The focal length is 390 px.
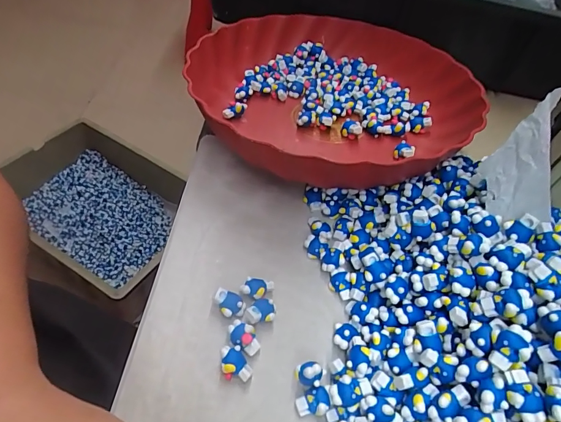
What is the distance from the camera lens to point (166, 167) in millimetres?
1085

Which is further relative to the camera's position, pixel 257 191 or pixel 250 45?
pixel 250 45

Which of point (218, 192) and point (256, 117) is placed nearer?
point (218, 192)

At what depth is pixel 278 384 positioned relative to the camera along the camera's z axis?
0.223 meters

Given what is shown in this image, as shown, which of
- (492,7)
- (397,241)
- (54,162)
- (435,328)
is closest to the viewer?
(435,328)

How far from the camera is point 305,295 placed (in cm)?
26.4

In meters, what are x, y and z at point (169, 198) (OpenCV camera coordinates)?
(-0.334, -0.038, 1.165)

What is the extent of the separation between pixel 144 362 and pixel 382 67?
0.346 meters

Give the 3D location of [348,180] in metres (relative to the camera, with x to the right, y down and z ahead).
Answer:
(0.047, -0.021, 0.269)

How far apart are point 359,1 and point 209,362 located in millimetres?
391

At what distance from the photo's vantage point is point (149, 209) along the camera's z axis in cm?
114.5

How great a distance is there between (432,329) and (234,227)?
0.152 meters

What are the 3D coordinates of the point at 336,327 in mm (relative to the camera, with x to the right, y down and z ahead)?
(35, 74, 243)

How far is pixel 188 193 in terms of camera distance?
11.78 inches

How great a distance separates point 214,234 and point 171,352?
8.9 centimetres

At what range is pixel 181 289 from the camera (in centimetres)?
25.3

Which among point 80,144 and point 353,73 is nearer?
point 353,73

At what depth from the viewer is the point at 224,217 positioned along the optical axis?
294 mm

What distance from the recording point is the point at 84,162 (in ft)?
3.914

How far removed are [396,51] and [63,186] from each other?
3.488 ft

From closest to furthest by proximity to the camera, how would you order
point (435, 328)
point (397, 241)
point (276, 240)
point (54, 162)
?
point (435, 328), point (397, 241), point (276, 240), point (54, 162)

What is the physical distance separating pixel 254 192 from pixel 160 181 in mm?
893

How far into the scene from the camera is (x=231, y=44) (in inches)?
15.41
